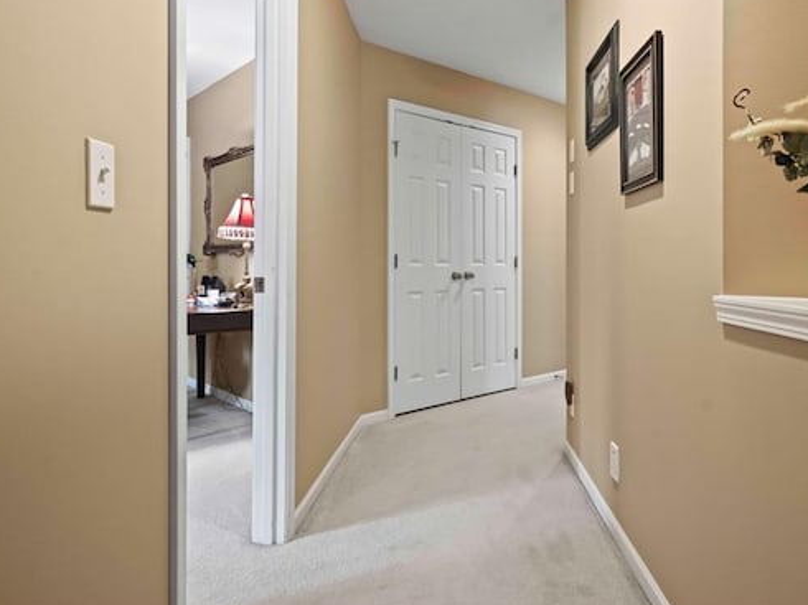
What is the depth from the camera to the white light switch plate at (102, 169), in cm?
80.4
